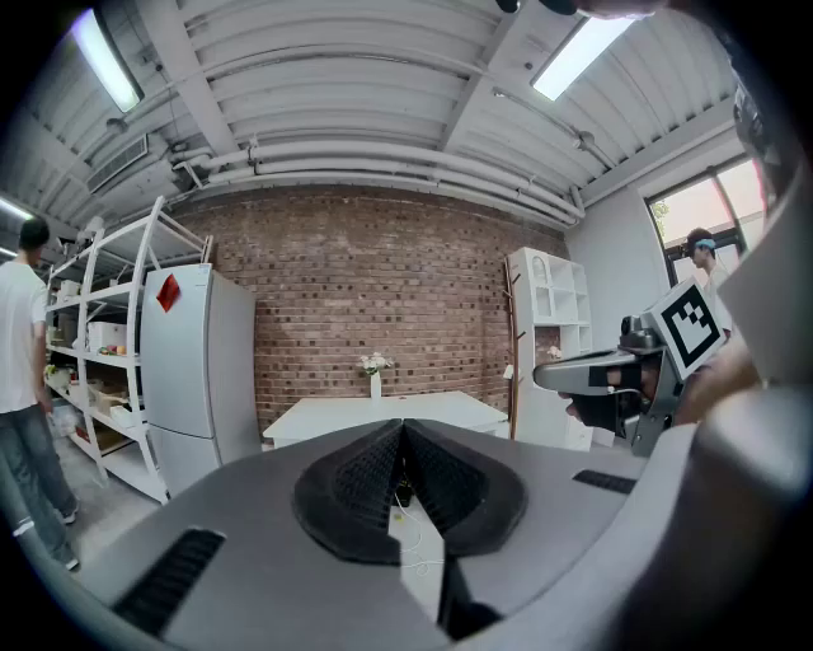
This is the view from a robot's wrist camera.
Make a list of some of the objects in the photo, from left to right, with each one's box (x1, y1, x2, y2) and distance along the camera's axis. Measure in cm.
1. white table: [263, 392, 508, 448]; 93.2 cm
2. white bookshelf: [508, 248, 592, 450]; 145.0 cm

